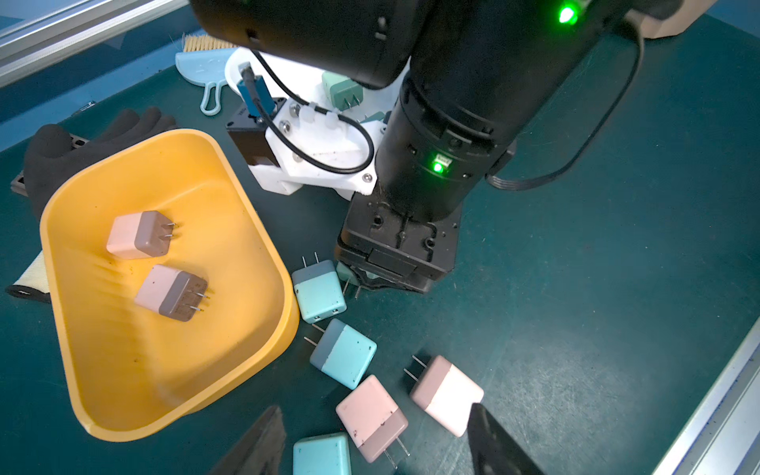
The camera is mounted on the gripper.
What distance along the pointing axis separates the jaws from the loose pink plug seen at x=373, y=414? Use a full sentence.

Measured along the approach axis, the fingertips are short of the loose pink plug seen at x=373, y=414 by 6.7 centimetres.

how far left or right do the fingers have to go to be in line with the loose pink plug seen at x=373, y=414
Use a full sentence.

The TCP must translate sideways to align with the loose pink plug seen at x=373, y=414, by 0.2 centimetres left.

